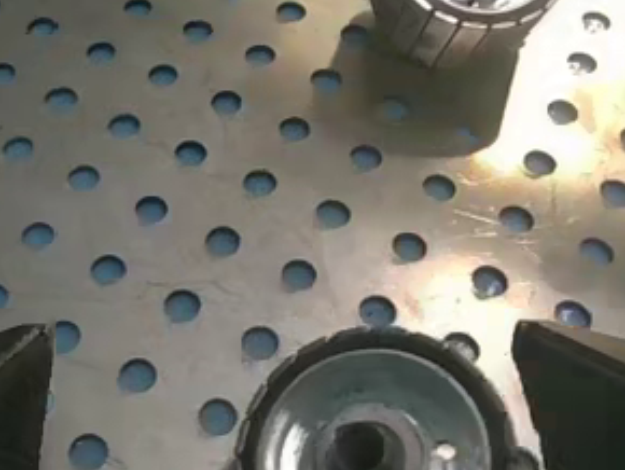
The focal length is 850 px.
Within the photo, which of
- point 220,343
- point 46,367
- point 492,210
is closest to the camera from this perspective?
point 46,367

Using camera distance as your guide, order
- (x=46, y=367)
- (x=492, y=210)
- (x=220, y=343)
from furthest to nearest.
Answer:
(x=492, y=210)
(x=220, y=343)
(x=46, y=367)

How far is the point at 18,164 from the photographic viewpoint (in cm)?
15.3

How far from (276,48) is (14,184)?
62 mm

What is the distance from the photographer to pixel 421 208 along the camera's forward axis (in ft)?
0.521

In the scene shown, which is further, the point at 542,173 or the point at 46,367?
the point at 542,173

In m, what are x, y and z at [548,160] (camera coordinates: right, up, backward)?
(0.045, 0.014, -0.169)

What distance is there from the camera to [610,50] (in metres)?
0.188

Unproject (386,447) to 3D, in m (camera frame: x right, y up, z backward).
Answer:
(0.009, -0.027, -0.106)

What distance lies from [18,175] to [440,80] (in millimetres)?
86

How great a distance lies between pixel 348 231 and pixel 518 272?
0.100 ft

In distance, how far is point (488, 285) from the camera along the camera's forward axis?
0.152 metres

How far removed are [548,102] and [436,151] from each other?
0.028m

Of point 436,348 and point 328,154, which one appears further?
point 328,154

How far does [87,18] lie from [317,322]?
0.085m

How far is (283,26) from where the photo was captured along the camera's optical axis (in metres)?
0.181

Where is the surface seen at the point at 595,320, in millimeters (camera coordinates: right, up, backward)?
(48, -15, -150)

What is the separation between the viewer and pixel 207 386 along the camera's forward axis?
13.3 cm

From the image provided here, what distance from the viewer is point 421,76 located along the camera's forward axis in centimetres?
17.8

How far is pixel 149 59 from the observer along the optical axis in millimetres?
172

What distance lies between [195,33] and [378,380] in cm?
9.9

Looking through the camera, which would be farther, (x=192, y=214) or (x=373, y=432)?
(x=192, y=214)

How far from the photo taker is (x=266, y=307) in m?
0.143
